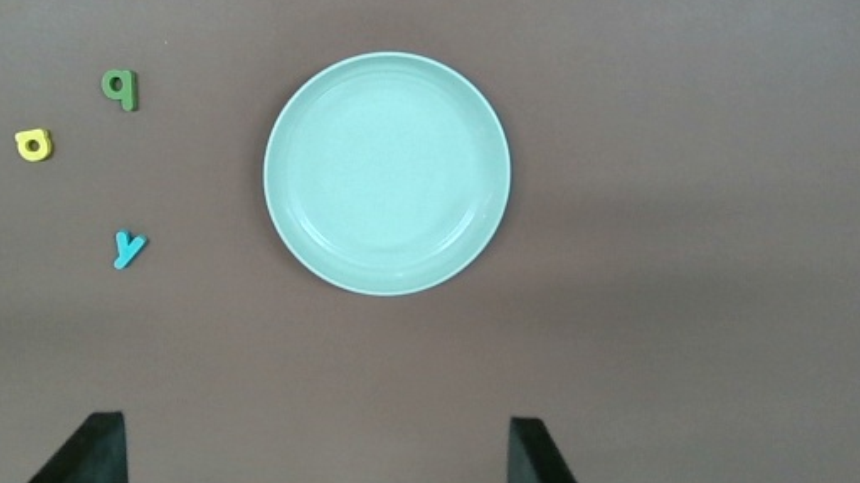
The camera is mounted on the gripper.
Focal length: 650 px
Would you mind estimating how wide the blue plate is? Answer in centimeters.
Best guess: 19.7 centimetres.
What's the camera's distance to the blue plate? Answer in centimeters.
It's 54.3 centimetres away.
